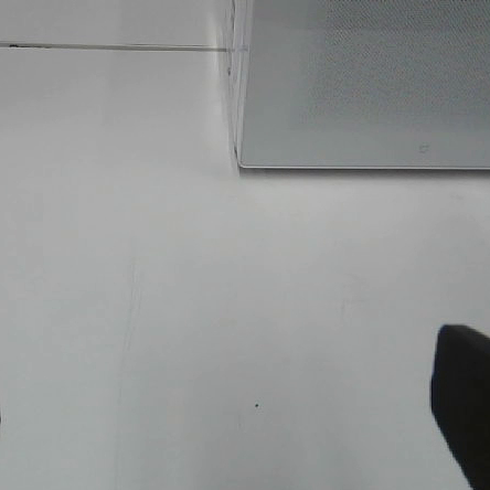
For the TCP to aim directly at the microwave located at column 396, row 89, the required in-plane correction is 134 mm right and 34 mm up.
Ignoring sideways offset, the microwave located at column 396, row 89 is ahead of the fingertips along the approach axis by 305 mm.
